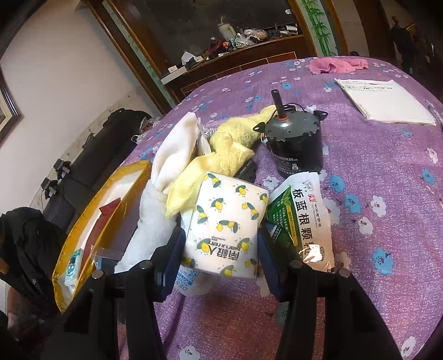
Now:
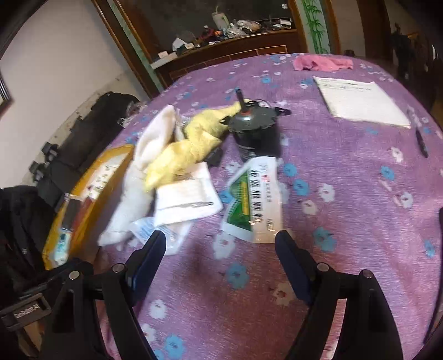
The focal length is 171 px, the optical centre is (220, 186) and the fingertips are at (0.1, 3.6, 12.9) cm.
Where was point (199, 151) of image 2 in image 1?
[230, 165]
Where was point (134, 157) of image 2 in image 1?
[151, 174]
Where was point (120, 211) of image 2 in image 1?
[136, 239]
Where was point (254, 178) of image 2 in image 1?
[299, 199]
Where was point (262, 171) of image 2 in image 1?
[306, 189]
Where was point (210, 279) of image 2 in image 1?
[254, 321]
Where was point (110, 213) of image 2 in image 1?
[125, 242]
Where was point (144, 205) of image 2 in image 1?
[166, 232]
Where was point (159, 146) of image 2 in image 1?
[181, 162]
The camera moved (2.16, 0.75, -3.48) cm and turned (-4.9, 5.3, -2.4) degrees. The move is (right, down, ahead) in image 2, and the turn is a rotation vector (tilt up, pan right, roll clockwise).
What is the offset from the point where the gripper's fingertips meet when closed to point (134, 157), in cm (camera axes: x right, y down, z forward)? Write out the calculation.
Same point in image 1: (151, 174)
Lens distortion: too large to triangulate
Depth ~ 19.5 cm
Right of the camera ~ -10.9 cm
Down from the camera ~ -3.7 cm
Offset = (right, down, depth) - fingertips = (-10.9, -3.7, 19.5) - (0.1, 3.6, 12.9) = (-11.0, -7.3, 6.6) cm
If I closed now, would that point be between the fingertips? no
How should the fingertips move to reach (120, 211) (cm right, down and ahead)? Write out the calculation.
Same point in image 1: (136, 239)
Lens distortion: too large to triangulate
Depth ~ 18.6 cm
Right of the camera ~ -12.6 cm
Down from the camera ~ 3.1 cm
Offset = (right, down, depth) - fingertips = (-12.6, 3.1, 18.6) - (0.1, 3.6, 12.9) = (-12.7, -0.5, 5.7) cm
If I closed now, would that point be between the fingertips? no
